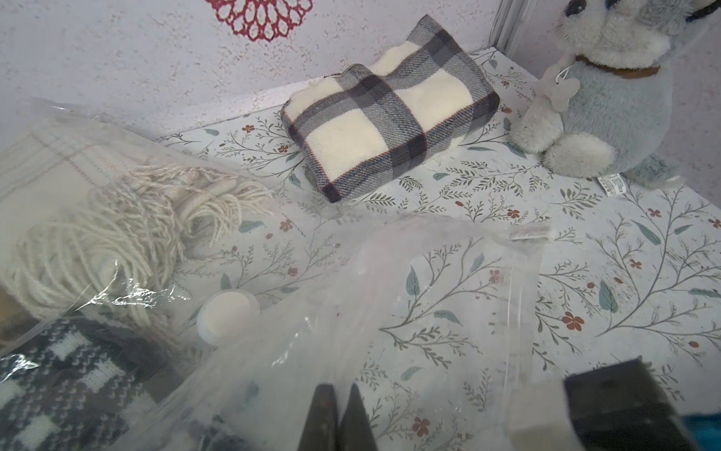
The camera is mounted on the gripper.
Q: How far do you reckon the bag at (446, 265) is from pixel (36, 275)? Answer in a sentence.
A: Between the bag at (446, 265) and pixel (36, 275), the distance is 0.370 m.
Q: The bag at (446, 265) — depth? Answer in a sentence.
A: Judging by eye, the bag at (446, 265) is 0.323 m from the camera.
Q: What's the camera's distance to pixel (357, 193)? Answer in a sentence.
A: Pixel (357, 193) appears at a camera distance of 0.356 m.
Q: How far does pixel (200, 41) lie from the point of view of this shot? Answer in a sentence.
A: The distance between the camera and pixel (200, 41) comes out to 0.411 m.
